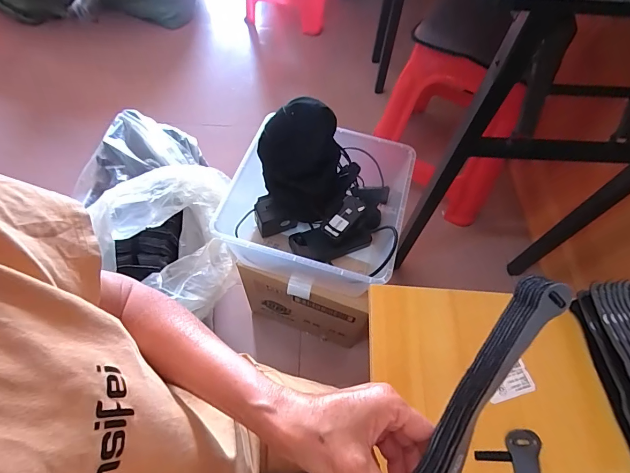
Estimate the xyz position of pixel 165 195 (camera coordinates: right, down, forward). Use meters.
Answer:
(-0.304, -0.083, 0.732)

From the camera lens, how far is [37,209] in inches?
9.34

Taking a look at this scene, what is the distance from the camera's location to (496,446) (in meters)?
0.38

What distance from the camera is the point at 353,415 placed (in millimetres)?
241

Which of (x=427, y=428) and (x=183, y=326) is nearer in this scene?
(x=427, y=428)

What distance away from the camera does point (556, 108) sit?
3.265 feet

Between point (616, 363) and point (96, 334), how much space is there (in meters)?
0.52

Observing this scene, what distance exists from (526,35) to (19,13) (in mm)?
2036

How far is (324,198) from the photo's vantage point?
0.67 m

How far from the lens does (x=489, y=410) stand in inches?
15.85

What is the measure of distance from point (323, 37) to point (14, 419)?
1.83 metres

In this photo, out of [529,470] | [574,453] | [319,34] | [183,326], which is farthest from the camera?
[319,34]

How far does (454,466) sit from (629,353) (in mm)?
312

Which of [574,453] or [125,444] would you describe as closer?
[125,444]

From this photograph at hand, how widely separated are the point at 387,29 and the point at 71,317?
137.8 centimetres

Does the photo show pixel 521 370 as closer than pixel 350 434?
No

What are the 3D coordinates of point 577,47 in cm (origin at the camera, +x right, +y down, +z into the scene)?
(73.4, -52.6, 100.9)

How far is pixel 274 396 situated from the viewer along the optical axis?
252 millimetres

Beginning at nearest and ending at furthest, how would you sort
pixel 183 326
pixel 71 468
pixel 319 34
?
pixel 71 468 → pixel 183 326 → pixel 319 34

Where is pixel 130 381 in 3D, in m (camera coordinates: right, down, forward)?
(-0.116, 0.091, 0.227)

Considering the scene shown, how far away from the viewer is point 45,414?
0.565ft

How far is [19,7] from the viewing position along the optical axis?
1531 millimetres

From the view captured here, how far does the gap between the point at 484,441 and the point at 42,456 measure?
395 mm
